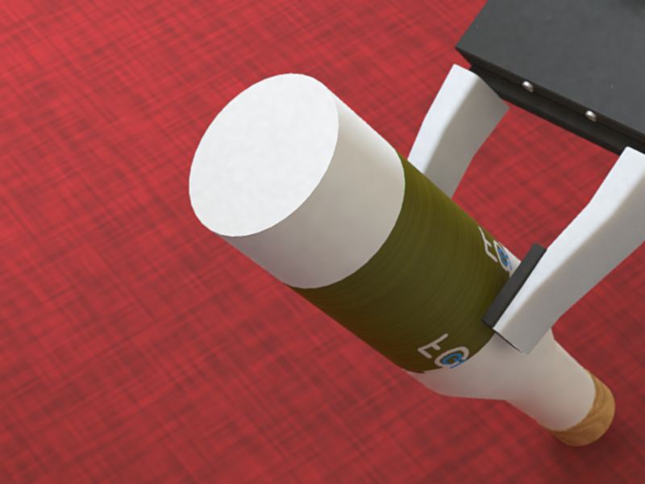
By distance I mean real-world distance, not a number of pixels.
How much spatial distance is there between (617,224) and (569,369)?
101 millimetres

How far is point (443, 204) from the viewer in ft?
1.935

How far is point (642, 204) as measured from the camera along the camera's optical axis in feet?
1.958

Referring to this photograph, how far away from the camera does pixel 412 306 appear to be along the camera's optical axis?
584 millimetres

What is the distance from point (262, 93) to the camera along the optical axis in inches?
22.31

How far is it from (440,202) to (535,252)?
0.139 ft

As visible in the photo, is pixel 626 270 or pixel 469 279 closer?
pixel 469 279

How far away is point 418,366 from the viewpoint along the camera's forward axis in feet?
2.028

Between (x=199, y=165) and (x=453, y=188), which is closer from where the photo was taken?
(x=199, y=165)

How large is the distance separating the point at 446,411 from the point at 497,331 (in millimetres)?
135

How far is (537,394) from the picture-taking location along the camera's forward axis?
669mm

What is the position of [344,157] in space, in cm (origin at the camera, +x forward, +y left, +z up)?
(53.9, -0.7, 2.7)

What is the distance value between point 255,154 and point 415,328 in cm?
8.9

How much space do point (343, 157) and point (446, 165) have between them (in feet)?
0.427

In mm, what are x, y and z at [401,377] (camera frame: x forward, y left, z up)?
(745, -35, -59)

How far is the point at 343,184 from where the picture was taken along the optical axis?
54.0 centimetres

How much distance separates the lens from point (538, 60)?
0.642 m

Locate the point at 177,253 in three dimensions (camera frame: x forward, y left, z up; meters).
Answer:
(0.796, 0.068, -0.005)

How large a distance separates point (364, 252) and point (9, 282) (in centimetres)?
28.1

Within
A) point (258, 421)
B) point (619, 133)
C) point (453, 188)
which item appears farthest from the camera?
point (258, 421)

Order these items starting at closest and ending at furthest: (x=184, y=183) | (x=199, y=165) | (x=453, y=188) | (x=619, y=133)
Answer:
1. (x=199, y=165)
2. (x=619, y=133)
3. (x=453, y=188)
4. (x=184, y=183)

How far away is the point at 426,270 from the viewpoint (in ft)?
1.897
